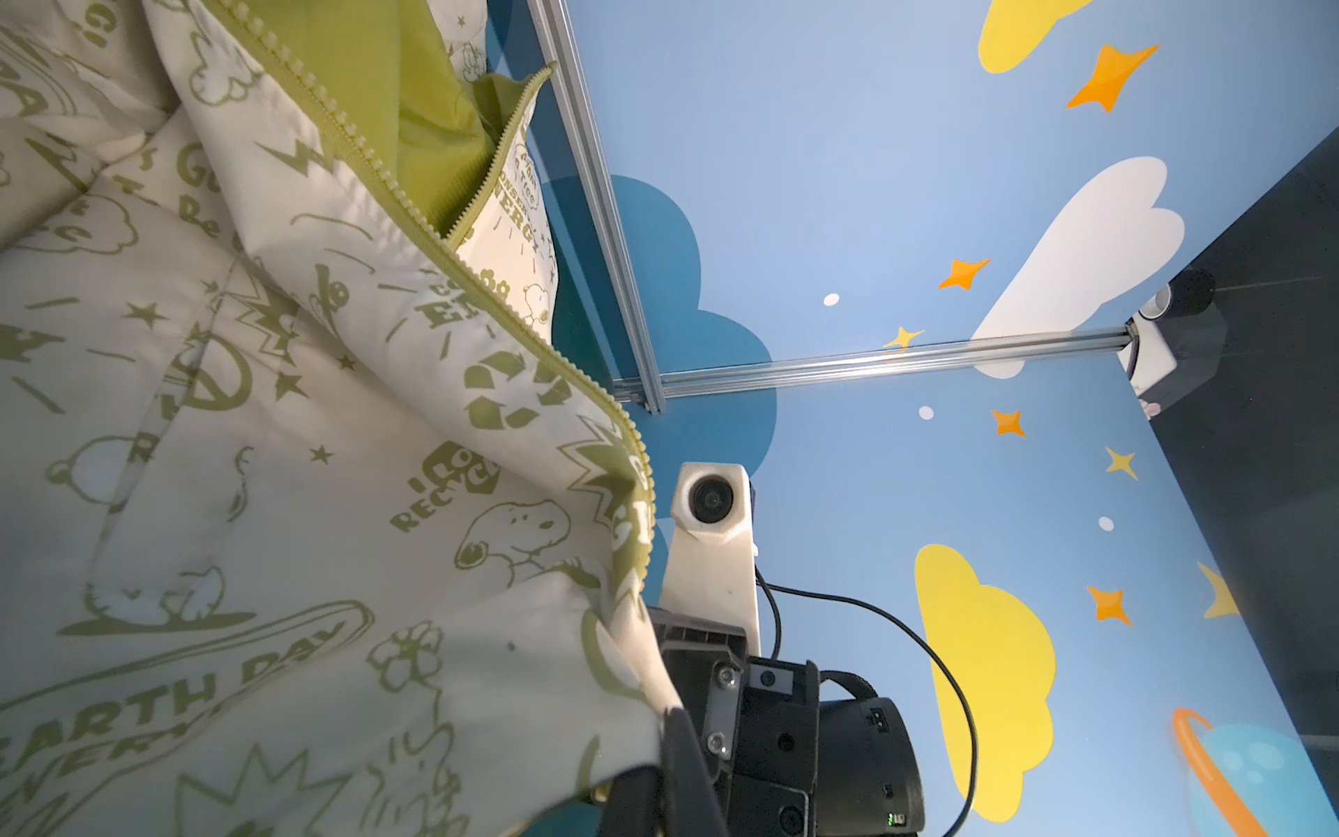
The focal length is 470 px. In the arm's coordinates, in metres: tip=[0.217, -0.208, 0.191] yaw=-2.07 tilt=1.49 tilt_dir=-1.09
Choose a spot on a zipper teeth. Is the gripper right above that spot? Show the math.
Zipper teeth: pixel (537, 79)
Where the gripper would land: (163, 743)
Error right in the image ≈ 0.048 m
Error up in the image ≈ 0.385 m
Image right, in the arm's axes = (cos(yaw), sin(yaw)) = (cos(-2.07), sin(-2.07)) = (-0.479, -0.878)
Image up, in the arm's axes = (-sin(yaw), cos(yaw)) = (0.878, -0.479)
Move = error right × image right + error up × image up = 0.048 × (-0.479, -0.878) + 0.385 × (0.878, -0.479) = (0.315, -0.227) m
Goal = tip + move = (0.217, -0.208) + (0.315, -0.227) = (0.532, -0.435) m
Distance to move = √(0.315² + (-0.227)²) = 0.388 m
Lined up (within 0.02 m)? 0.388 ≥ 0.02, so no
